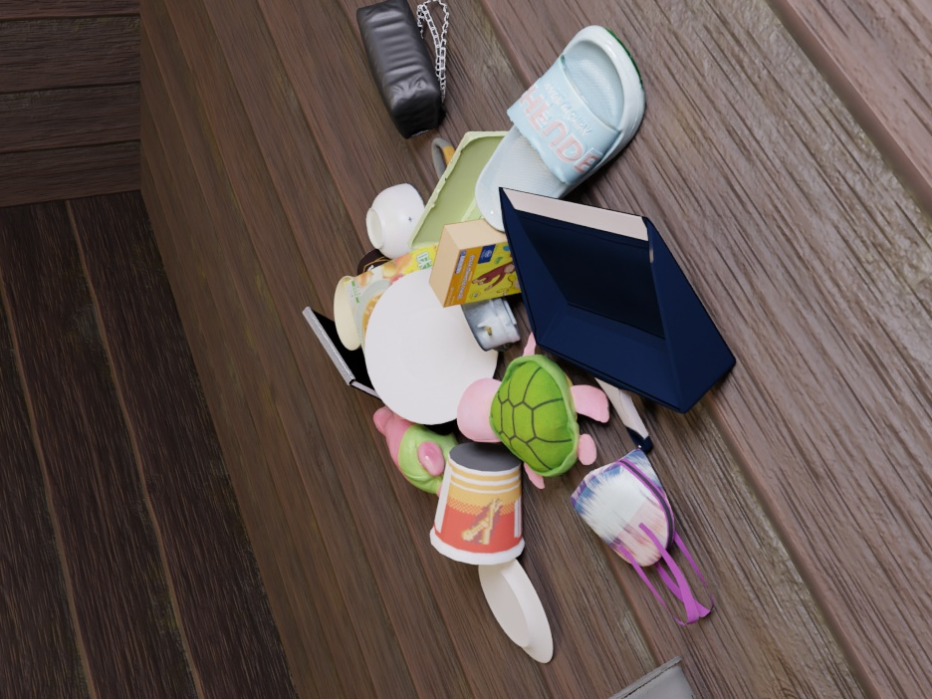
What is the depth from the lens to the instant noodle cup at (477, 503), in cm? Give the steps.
Edge pixels: (477, 442), (477, 565)
Actual size parallel to the image plane: about 16.1 cm
Apparent size = 565 - 442 = 123 px
Focal length: about 910 px
Distance from the camera = focal length * actual size / apparent size = 910 * 16.1 / 123 = 119.1 cm
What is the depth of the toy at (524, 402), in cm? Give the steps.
Edge pixels: (485, 378), (591, 465)
Actual size parallel to the image plane: about 15.8 cm
Apparent size = sqrt((591 - 485)^2 + (465 - 378)^2) = 137 px
Distance from the camera = focal length * actual size / apparent size = 910 * 15.8 / 137 = 104.9 cm
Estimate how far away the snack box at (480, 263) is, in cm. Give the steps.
Edge pixels: (429, 283), (514, 267)
Actual size parallel to the image plane: about 9.7 cm
Apparent size = sqrt((514 - 429)^2 + (283 - 267)^2) = 86 px
Distance from the camera = focal length * actual size / apparent size = 910 * 9.7 / 86 = 102.6 cm
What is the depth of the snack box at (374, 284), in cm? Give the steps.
Edge pixels: (434, 243), (344, 346)
Actual size parallel to the image plane: about 19.1 cm
Apparent size = sqrt((434 - 344)^2 + (346 - 243)^2) = 137 px
Distance from the camera = focal length * actual size / apparent size = 910 * 19.1 / 137 = 126.9 cm
